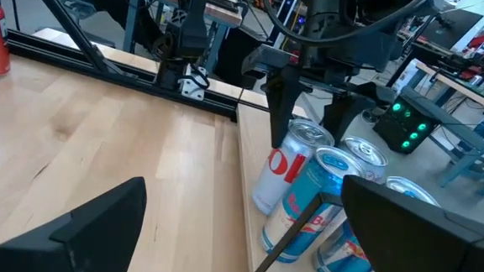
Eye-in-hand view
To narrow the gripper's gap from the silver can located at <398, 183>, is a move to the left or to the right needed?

right

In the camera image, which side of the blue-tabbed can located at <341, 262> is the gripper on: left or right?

left

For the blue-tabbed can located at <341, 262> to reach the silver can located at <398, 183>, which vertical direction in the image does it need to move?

up

